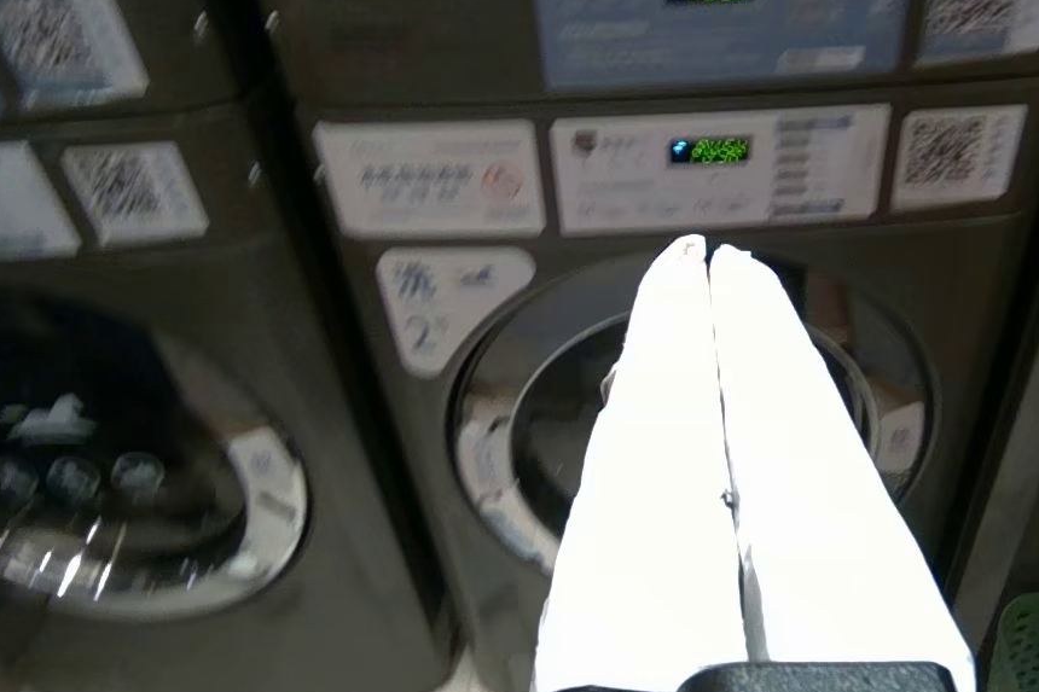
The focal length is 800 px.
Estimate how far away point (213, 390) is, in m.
0.854
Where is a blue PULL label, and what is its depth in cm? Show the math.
Location: (707, 10)
Edge pixels: (538, 18), (907, 2)
Span in the image = sqrt((907 - 538)^2 + (18 - 2)^2) = 369 px
Real span ≈ 28.0 cm
Distance = focal length * real span / span in the image = 800 * 28.0 / 369 = 60.7 cm
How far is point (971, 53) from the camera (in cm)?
62.9
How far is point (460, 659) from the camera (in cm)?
130.4
